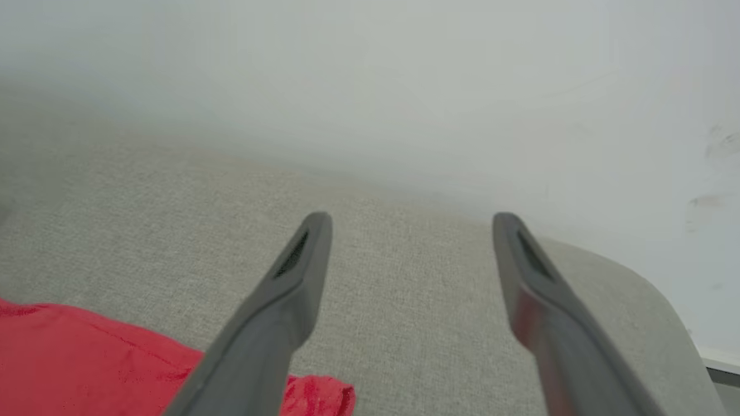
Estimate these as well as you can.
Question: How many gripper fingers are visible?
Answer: Two

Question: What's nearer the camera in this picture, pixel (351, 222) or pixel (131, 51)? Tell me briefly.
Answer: Going with pixel (351, 222).

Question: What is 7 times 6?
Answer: 42

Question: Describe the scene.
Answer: Two grey gripper fingers reach over a grey fabric-like surface with a rounded corner. A piece of red cloth lies at the lower left. A pale wall with a few scuff marks fills the background.

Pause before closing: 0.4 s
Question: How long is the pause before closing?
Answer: 0.4 s

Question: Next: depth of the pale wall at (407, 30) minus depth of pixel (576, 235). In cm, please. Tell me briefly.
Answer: My estimate is -11.6 cm.

